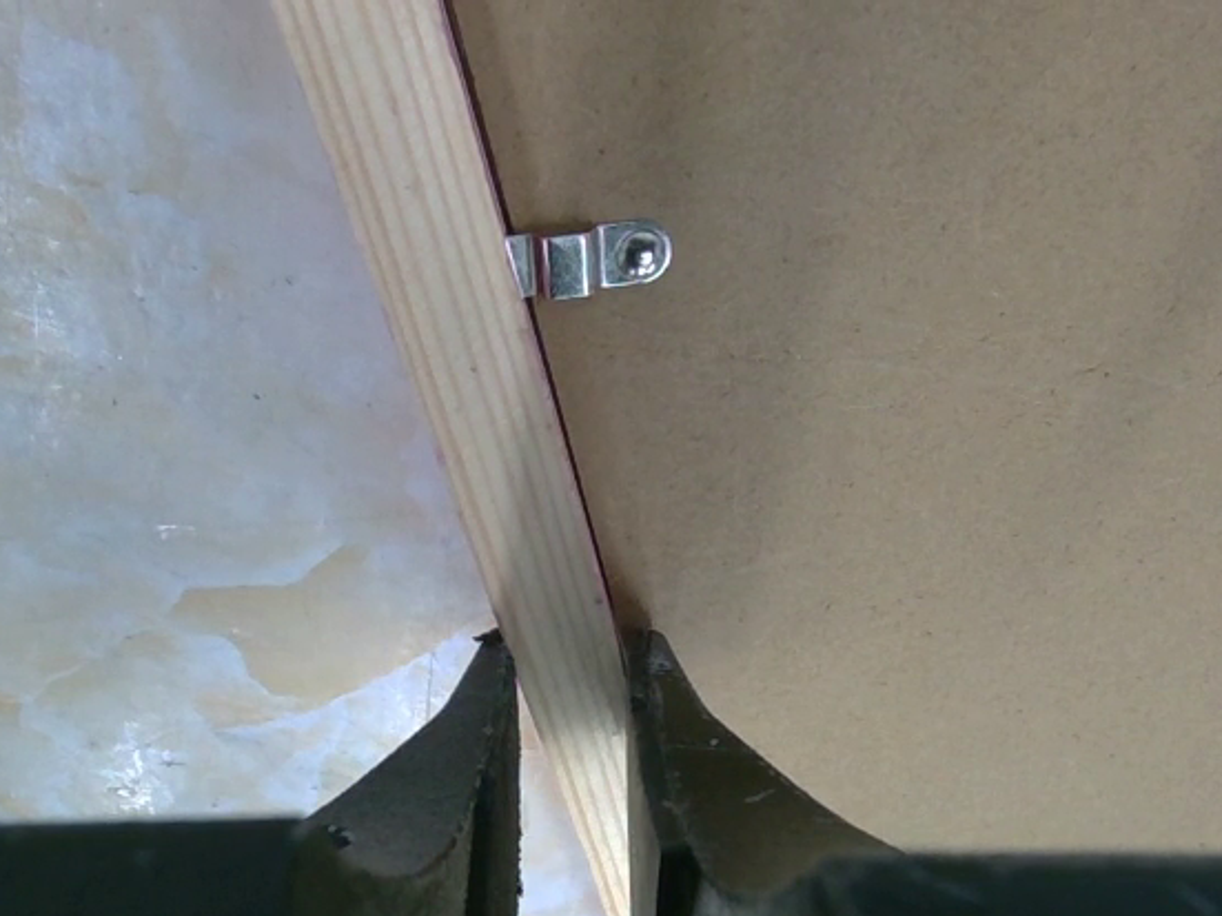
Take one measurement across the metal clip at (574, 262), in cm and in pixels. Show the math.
Physical size: about 2.0 cm
Edges: (513, 270), (670, 251)
Size in the image = sqrt((670 - 513)^2 + (270 - 251)^2) = 158 px
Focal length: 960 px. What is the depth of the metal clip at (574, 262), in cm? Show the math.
Depth = focal length * physical size / size in the image = 960 * 2.0 / 158 = 12.2 cm
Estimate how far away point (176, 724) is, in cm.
16.1
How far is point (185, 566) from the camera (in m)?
0.14
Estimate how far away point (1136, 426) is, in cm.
14.4
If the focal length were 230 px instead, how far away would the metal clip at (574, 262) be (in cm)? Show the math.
Depth = focal length * physical size / size in the image = 230 * 2.0 / 158 = 2.9 cm
